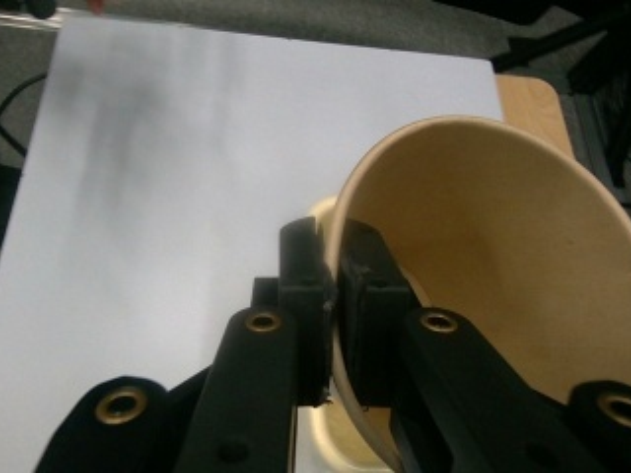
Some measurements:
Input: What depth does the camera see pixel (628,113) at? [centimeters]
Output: Estimated at 126.5 centimeters.
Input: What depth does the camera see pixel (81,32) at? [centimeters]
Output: Estimated at 44.7 centimeters.
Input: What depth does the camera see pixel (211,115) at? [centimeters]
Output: Estimated at 43.9 centimeters.
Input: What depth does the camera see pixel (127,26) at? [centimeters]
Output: Estimated at 45.9 centimeters.
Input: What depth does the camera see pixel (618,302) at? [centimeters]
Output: Estimated at 11.1 centimeters.
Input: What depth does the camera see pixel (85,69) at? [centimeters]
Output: Estimated at 43.2 centimeters.
